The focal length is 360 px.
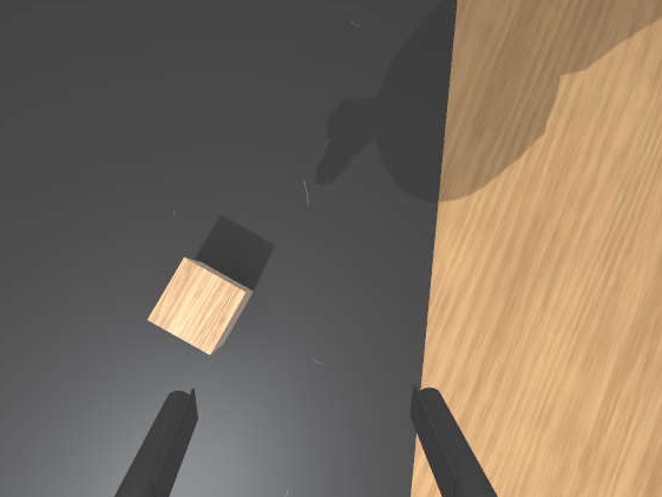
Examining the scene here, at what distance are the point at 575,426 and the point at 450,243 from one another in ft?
0.54

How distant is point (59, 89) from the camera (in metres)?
0.26

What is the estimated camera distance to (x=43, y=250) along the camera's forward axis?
0.24 m

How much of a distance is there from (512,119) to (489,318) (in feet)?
0.51

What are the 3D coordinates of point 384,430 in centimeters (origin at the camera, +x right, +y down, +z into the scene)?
(3.8, 13.1, 25.8)

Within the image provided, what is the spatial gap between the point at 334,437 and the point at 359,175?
0.628ft

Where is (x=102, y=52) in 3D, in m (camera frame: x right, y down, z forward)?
(-0.170, -0.144, 0.265)

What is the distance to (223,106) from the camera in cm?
27.1

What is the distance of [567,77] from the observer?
0.31m

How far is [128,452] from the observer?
9.33 inches

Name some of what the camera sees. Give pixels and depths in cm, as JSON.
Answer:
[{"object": "cube", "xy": [200, 306], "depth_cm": 21.2}]

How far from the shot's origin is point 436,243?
280 millimetres

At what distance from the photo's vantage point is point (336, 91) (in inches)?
11.10

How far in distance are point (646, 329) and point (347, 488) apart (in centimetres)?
25.3

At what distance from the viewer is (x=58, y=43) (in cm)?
26.3
